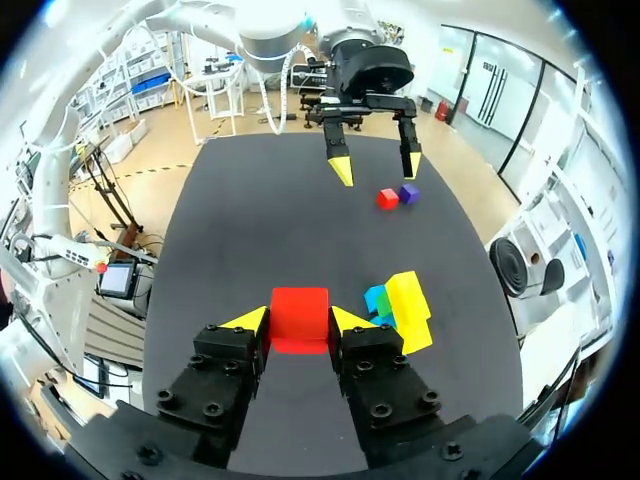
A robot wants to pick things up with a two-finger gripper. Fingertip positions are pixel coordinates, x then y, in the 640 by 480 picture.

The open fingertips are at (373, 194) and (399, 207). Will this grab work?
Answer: Yes

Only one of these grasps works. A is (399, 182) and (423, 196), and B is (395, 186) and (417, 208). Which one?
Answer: B

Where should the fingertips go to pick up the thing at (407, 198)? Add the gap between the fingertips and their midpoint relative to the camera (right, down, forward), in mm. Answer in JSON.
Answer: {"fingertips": [[395, 189], [420, 203]], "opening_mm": 64, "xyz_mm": [225, -82, 428]}

